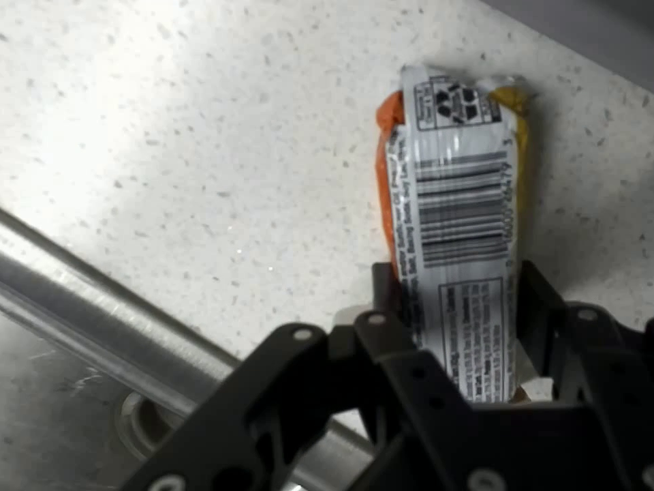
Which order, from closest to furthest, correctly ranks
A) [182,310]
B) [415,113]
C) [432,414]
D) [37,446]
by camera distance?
[432,414] → [415,113] → [182,310] → [37,446]

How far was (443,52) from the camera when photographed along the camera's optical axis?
14.2 centimetres

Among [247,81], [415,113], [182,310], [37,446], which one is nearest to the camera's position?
[415,113]

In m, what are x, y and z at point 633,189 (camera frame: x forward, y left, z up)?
(0.152, -0.098, 0.018)

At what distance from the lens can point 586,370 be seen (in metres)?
0.09

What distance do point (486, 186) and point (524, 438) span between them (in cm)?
7.3

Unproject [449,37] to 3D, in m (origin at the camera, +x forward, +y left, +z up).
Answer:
(0.140, -0.035, 0.060)

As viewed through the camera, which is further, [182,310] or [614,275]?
[182,310]

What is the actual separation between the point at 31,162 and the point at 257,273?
0.281 ft

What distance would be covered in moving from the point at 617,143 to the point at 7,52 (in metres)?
0.19

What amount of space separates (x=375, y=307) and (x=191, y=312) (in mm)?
92

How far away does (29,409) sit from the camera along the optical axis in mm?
440

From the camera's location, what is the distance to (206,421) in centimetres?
9.3

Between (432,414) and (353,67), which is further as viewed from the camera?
(353,67)

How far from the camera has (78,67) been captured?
16.1 centimetres

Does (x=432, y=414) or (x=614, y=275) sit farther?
(x=614, y=275)

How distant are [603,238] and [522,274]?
1.33 inches

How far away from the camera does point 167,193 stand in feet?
0.58

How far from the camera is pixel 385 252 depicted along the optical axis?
176mm

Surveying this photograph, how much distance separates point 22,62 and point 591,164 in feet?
0.60

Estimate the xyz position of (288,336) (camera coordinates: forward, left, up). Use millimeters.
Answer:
(120, 9, -22)

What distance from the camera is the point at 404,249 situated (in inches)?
5.75

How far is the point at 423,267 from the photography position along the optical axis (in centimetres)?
14.7
